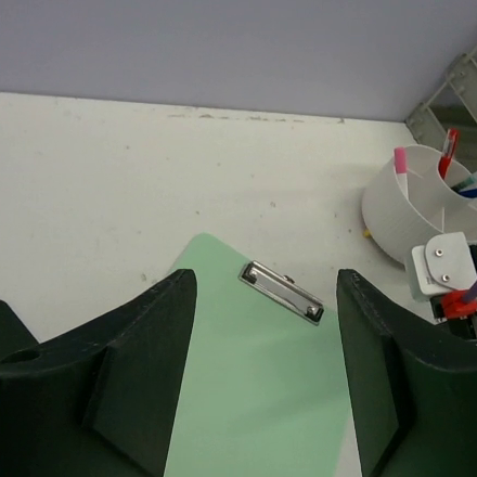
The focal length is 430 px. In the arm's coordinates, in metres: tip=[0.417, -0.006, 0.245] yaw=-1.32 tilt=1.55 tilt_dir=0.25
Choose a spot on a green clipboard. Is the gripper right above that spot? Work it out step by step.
Green clipboard: at (262, 407)
Going straight down, the gripper lands at: (149, 433)
Error right in the picture ≈ 0.094 m
Error up in the picture ≈ 0.032 m
Picture right, in the arm's axes = (cos(yaw), sin(yaw)) = (cos(-1.32), sin(-1.32)) = (0.248, -0.969)
Picture up, in the arm's axes = (-sin(yaw), cos(yaw)) = (0.969, 0.248)
Move = error right × picture right + error up × picture up = 0.094 × (0.248, -0.969) + 0.032 × (0.969, 0.248) = (0.054, -0.083) m
New position = tip + move = (0.417, -0.006) + (0.054, -0.083) = (0.471, -0.089) m
Distance to move = √(0.054² + (-0.083)²) = 0.099 m
Lined up (within 0.02 m)? 0.099 ≥ 0.02, so no
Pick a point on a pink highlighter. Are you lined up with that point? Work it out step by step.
Pink highlighter: at (400, 152)
Going straight down, the gripper lands at: (149, 433)
Error right in the picture ≈ 0.211 m
Error up in the picture ≈ 0.299 m
Picture right, in the arm's axes = (cos(yaw), sin(yaw)) = (cos(-1.32), sin(-1.32)) = (0.248, -0.969)
Picture up, in the arm's axes = (-sin(yaw), cos(yaw)) = (0.969, 0.248)
Move = error right × picture right + error up × picture up = 0.211 × (0.248, -0.969) + 0.299 × (0.969, 0.248) = (0.342, -0.130) m
New position = tip + move = (0.417, -0.006) + (0.342, -0.130) = (0.759, -0.136) m
Distance to move = √(0.342² + (-0.130)²) = 0.366 m
Lined up (within 0.02 m)? 0.366 ≥ 0.02, so no
